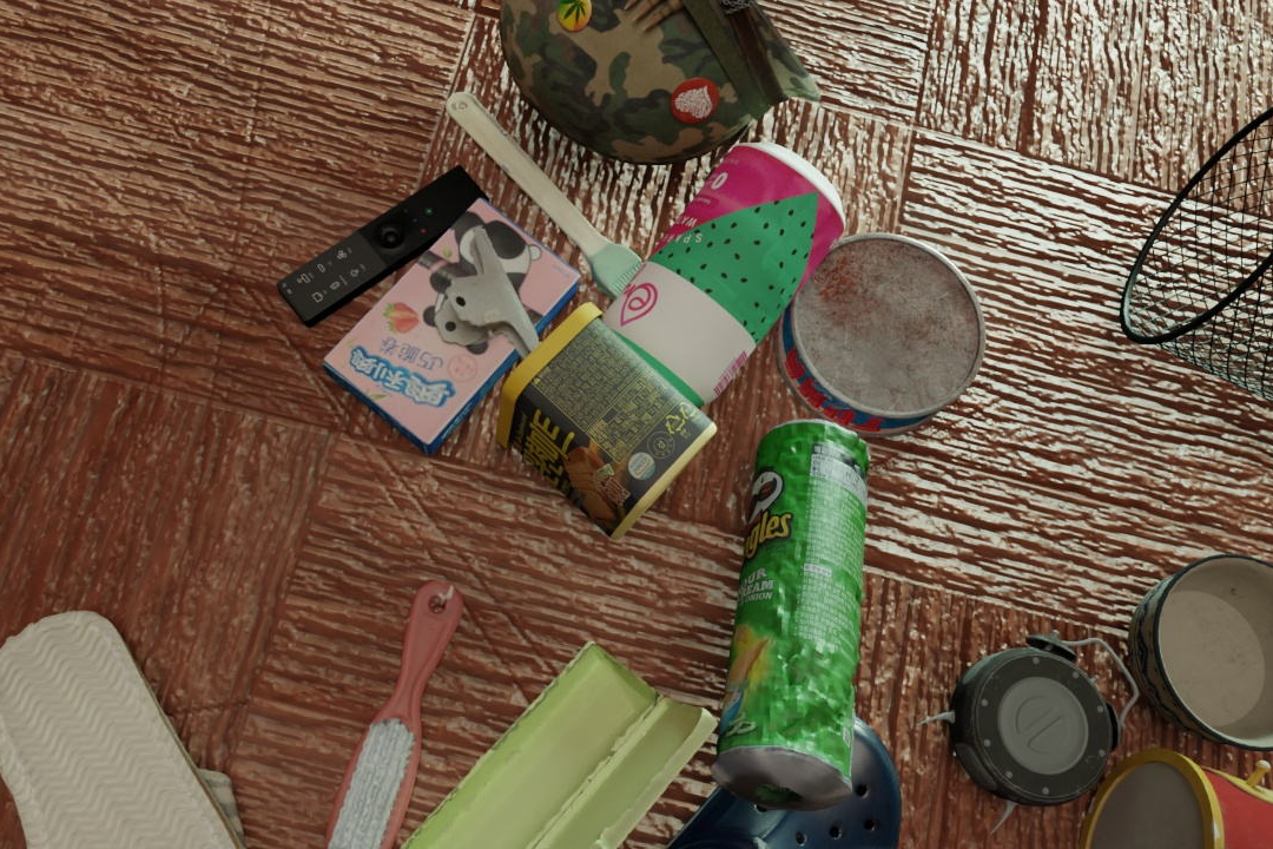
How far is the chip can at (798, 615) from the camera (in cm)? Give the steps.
Edge pixels: (801, 420), (781, 808)
Physical size across the view ≈ 21.9 cm
Apparent size = √((801 − 781)² + (808 − 420)²) = 389 px
Focal length ≈ 1080 px
Distance = focal length × physical size ÷ apparent size = 1080 × 21.9 ÷ 389 = 60.8 cm
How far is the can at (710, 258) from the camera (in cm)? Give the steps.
Edge pixels: (808, 162), (650, 364)
Physical size across the view ≈ 16.1 cm
Apparent size = √((808 − 650)² + (364 − 162)²) = 256 px
Distance = focal length × physical size ÷ apparent size = 1080 × 16.1 ÷ 256 = 67.9 cm
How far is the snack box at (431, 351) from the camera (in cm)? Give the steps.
Edge pixels: (530, 236), (374, 410)
Physical size across the view ≈ 15.1 cm
Apparent size = √((530 − 374)² + (410 − 236)²) = 234 px
Distance = focal length × physical size ÷ apparent size = 1080 × 15.1 ÷ 234 = 69.7 cm
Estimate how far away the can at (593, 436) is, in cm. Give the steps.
Edge pixels: (521, 359), (664, 491)
Physical size across the view ≈ 11.4 cm
Apparent size = √((664 − 521)² + (491 − 359)²) = 195 px
Distance = focal length × physical size ÷ apparent size = 1080 × 11.4 ÷ 195 = 63.1 cm
